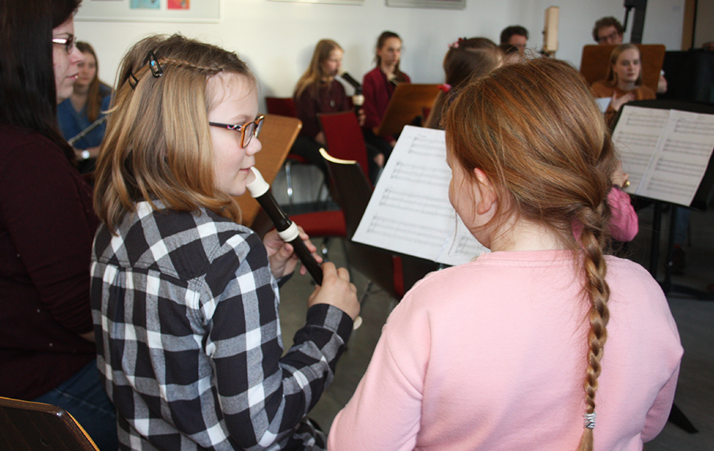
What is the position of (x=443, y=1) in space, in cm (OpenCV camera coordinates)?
(81, -209, 477)

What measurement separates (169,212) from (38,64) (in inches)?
22.2

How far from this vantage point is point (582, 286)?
0.60m

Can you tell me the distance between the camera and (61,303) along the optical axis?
1002mm

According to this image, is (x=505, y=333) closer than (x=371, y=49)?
Yes

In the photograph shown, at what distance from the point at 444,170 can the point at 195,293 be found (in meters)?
0.71

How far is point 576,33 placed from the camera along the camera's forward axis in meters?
5.34

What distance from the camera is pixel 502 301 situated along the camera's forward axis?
59 cm

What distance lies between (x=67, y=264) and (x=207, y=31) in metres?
3.36

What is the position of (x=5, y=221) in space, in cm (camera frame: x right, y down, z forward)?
(-65, -1, 95)

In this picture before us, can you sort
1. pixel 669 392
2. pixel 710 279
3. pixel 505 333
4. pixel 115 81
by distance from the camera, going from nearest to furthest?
1. pixel 505 333
2. pixel 669 392
3. pixel 115 81
4. pixel 710 279

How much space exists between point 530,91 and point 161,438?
30.0 inches

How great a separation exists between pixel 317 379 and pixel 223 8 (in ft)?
12.4

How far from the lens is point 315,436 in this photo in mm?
972

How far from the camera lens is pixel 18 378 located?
1007 millimetres

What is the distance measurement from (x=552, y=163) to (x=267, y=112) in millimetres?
3878

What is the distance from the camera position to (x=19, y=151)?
3.15ft

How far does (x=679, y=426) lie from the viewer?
1.73 m

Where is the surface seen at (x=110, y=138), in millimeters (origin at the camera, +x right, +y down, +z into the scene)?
(-405, -143, 838)

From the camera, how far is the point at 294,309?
262 centimetres

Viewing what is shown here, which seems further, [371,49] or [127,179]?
[371,49]

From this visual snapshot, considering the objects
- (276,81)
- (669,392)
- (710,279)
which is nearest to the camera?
(669,392)

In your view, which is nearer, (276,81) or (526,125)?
(526,125)
